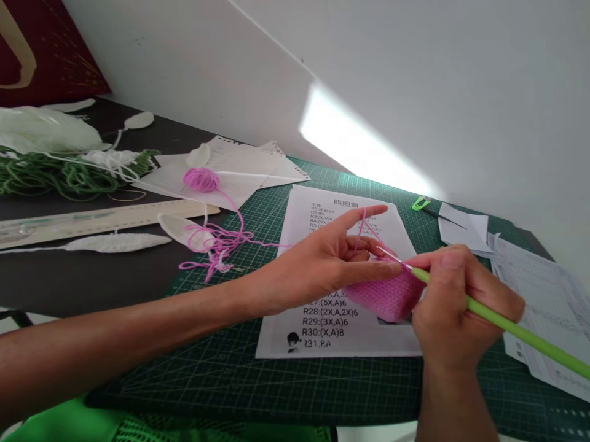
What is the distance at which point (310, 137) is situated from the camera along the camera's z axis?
38.9 centimetres

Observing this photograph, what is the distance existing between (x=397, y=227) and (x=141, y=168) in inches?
15.33

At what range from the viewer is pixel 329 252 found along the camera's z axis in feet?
0.45

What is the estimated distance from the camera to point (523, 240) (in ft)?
1.21

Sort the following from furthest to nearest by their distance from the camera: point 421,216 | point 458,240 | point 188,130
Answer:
point 188,130 > point 421,216 > point 458,240

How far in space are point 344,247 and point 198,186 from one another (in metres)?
0.22

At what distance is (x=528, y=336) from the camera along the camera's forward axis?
0.09 meters

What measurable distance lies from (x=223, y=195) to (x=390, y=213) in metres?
0.28

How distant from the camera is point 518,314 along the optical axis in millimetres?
101

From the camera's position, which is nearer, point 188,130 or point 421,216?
point 421,216

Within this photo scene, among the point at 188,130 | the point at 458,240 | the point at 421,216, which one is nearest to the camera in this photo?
the point at 458,240

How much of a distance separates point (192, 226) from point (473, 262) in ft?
0.88

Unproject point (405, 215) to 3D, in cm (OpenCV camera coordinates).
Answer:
(21.2, -1.4, 34.9)

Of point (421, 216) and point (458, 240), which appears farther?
point (421, 216)

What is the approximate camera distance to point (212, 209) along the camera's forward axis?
0.27 m

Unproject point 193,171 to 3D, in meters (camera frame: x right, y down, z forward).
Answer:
(-0.126, -0.083, 0.264)

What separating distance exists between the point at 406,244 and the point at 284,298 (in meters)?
0.25

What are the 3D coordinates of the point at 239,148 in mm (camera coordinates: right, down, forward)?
(-101, -182, 380)

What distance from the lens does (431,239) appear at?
318 millimetres

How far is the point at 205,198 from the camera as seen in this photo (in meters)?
0.28

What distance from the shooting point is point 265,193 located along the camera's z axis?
0.32 meters

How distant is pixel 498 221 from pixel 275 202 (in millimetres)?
524
